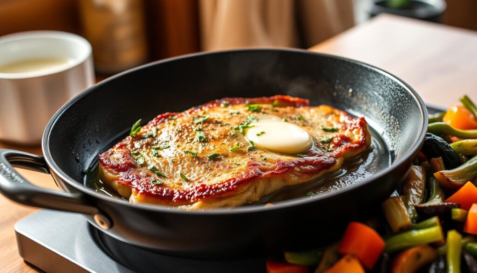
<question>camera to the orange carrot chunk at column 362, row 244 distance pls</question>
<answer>51.5 centimetres or so.</answer>
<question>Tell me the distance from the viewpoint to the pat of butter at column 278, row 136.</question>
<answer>I'd say 63.7 centimetres.</answer>
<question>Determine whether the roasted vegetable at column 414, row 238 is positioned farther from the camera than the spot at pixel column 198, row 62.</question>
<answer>no</answer>
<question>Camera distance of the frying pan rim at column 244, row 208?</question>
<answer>Roughly 48.9 centimetres from the viewpoint.</answer>
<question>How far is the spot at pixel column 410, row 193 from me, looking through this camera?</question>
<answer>About 58.0 centimetres.</answer>
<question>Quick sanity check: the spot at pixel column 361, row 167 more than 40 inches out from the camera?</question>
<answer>no</answer>
